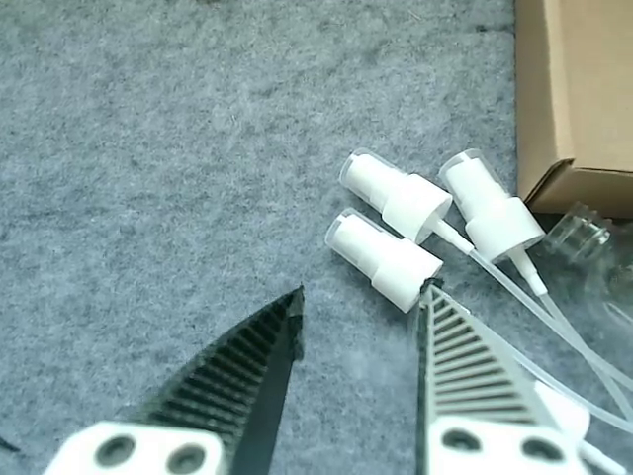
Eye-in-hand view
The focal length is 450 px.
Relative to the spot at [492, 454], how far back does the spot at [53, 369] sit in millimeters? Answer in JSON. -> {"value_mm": 113}
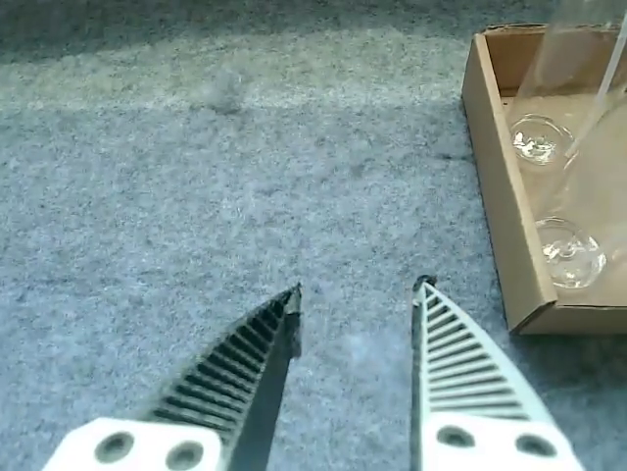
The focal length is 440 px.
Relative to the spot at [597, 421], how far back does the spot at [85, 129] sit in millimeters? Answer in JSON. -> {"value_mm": 97}
